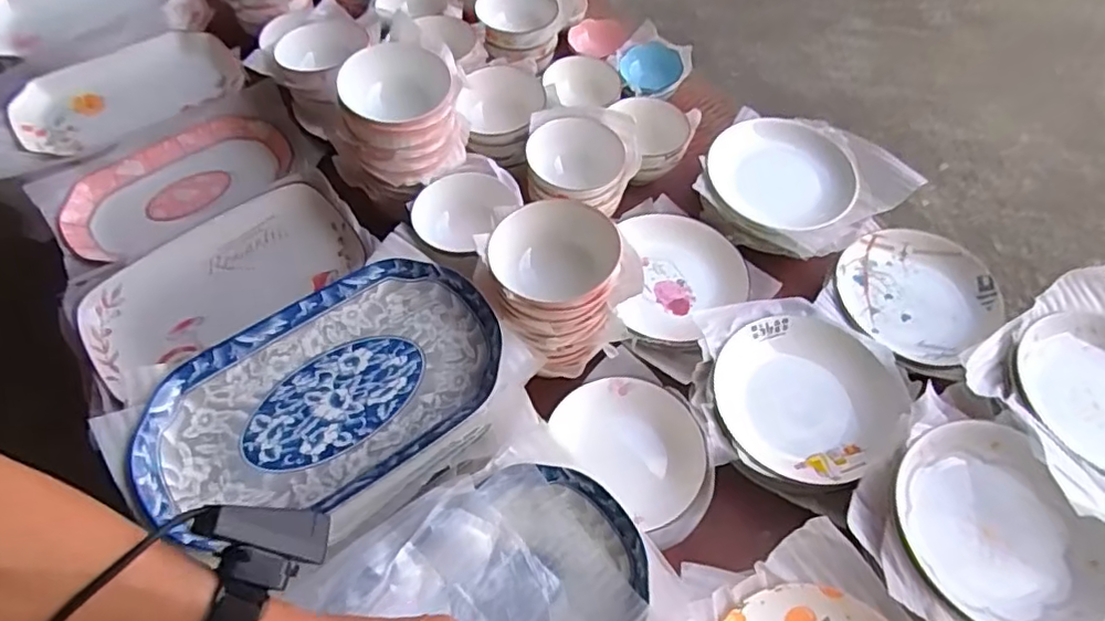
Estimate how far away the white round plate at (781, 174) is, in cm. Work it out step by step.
Opposite edges: (705, 174), (858, 174)
True size ≈ 20.9 cm
Apparent size = 858 − 705 = 153 px
Focal length ≈ 650 px
Distance from the camera = focal length × true size ÷ apparent size = 650 × 20.9 ÷ 153 = 88.8 cm
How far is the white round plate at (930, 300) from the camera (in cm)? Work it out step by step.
Opposite edges: (839, 297), (1003, 298)
True size ≈ 21.0 cm
Apparent size = √((1003 − 839)² + (298 − 297)²) = 164 px
Distance from the camera = focal length × true size ÷ apparent size = 650 × 21.0 ÷ 164 = 83.2 cm
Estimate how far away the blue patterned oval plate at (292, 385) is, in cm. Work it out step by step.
Opposite edges: (140, 513), (498, 320)
True size ≈ 36.6 cm
Apparent size = √((498 − 140)² + (513 − 320)²) = 407 px
Distance from the camera = focal length × true size ÷ apparent size = 650 × 36.6 ÷ 407 = 58.5 cm
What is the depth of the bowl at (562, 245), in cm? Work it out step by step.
Opposite edges: (486, 252), (622, 252)
True size ≈ 13.9 cm
Apparent size = 622 − 486 = 136 px
Distance from the camera = focal length × true size ÷ apparent size = 650 × 13.9 ÷ 136 = 66.4 cm
